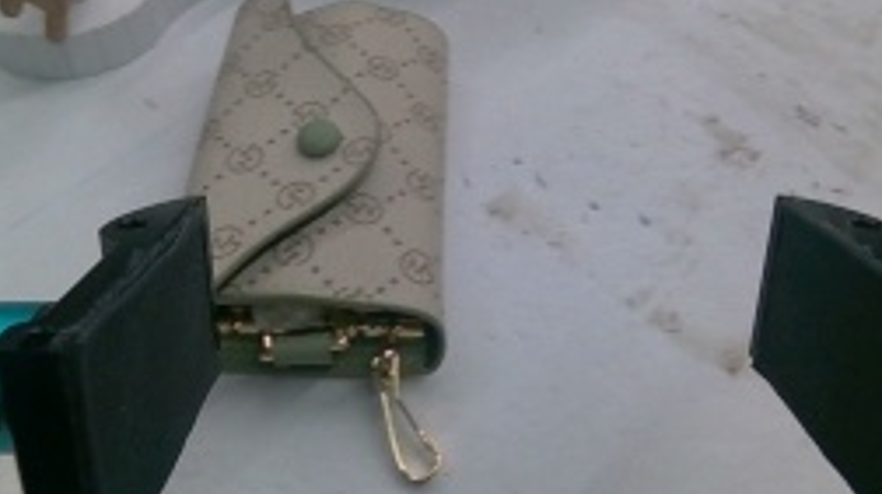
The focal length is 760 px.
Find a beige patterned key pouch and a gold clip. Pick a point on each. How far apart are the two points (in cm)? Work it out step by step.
Beige patterned key pouch: pixel (320, 173), depth ≈ 16.9 cm
Gold clip: pixel (386, 366), depth ≈ 16.5 cm
Offset in the image plane ≈ 4.5 cm
Depth offset = 16.9 - 16.5 = 0.4 cm
Distance = √(offset in the image plane² + depth offset²) = √(4.5² + 0.4²) = 4.5 cm
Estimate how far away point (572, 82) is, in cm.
23.8
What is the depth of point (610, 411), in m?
0.170
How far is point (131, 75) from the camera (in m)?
0.231
